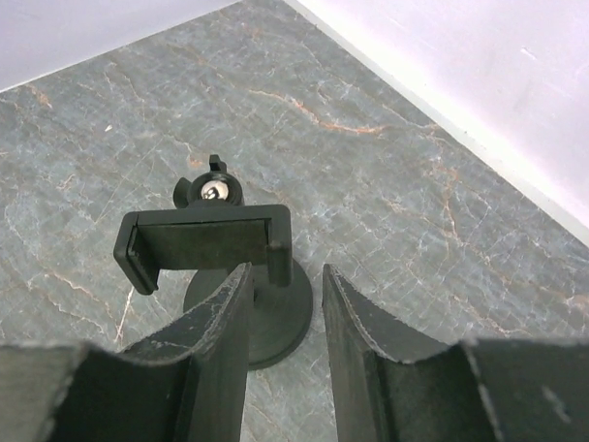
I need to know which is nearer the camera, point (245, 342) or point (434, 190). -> Point (245, 342)
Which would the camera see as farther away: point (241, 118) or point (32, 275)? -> Point (241, 118)
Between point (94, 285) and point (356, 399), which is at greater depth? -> Point (94, 285)
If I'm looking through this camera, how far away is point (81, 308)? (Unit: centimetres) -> 33.9 cm
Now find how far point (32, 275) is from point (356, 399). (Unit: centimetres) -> 38.6 cm
